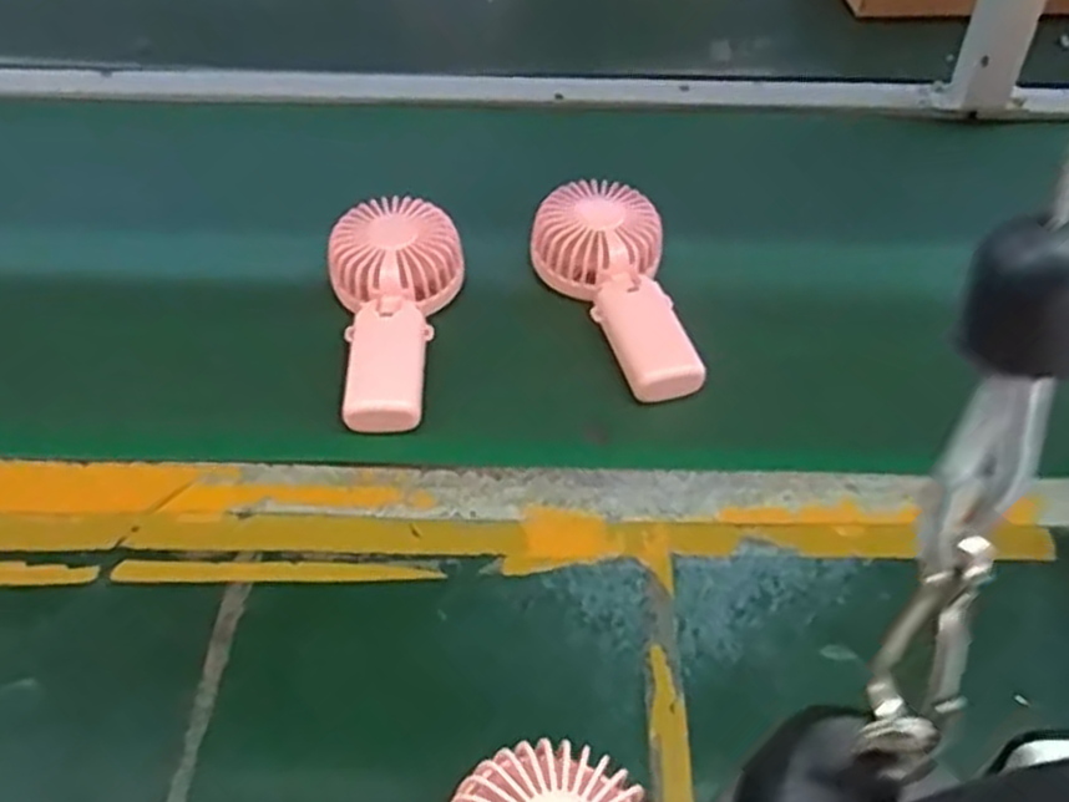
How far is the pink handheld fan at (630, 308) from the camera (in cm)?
61.6
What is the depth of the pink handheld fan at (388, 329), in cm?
60.4
